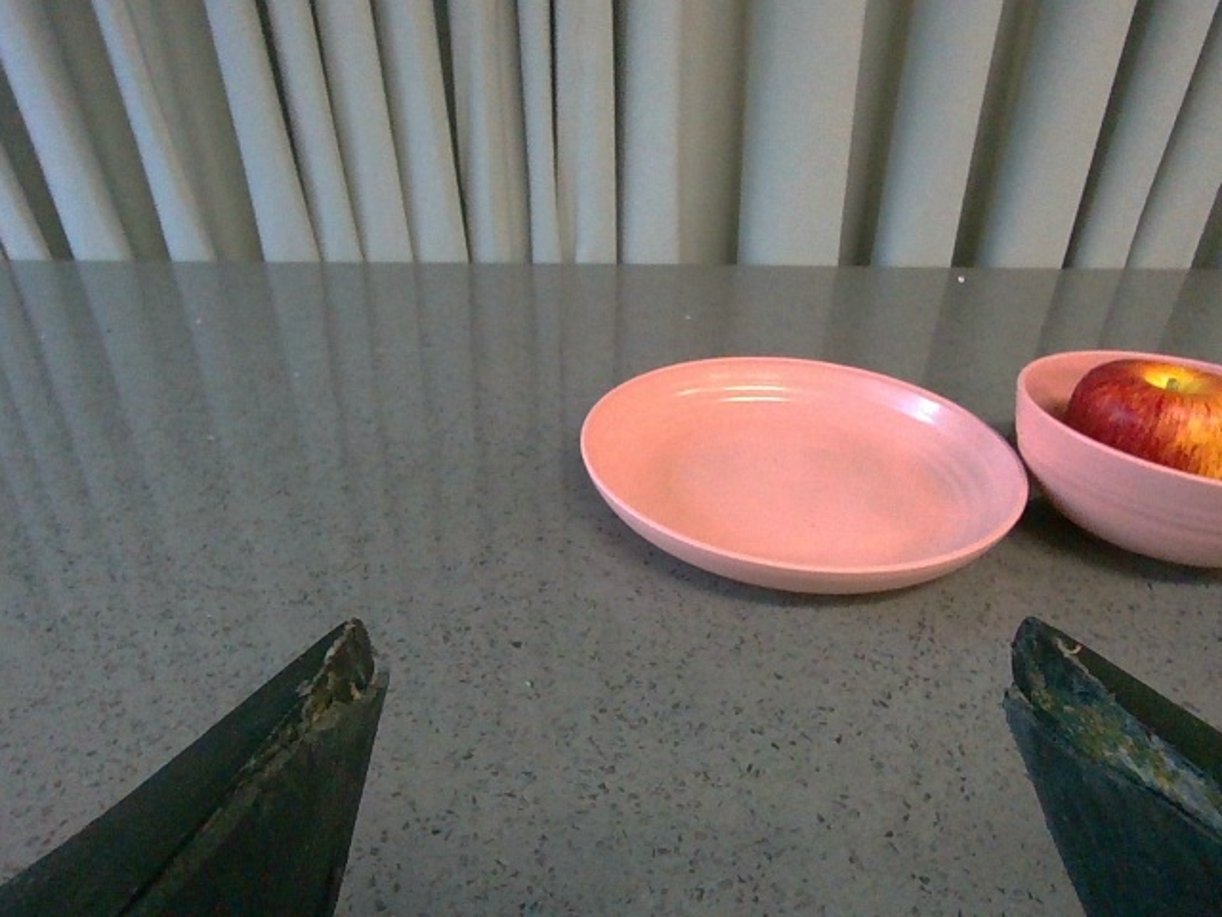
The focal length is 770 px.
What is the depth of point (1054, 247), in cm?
70.4
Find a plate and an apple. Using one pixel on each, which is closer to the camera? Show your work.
Plate: at (799, 476), depth: about 36.3 cm
Apple: at (1156, 409), depth: about 30.3 cm
Comparison: 30.3 < 36.3
Closer: apple
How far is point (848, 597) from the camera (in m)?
0.29
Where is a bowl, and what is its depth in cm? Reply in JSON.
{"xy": [1156, 511], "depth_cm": 27.4}
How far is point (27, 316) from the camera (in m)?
0.59
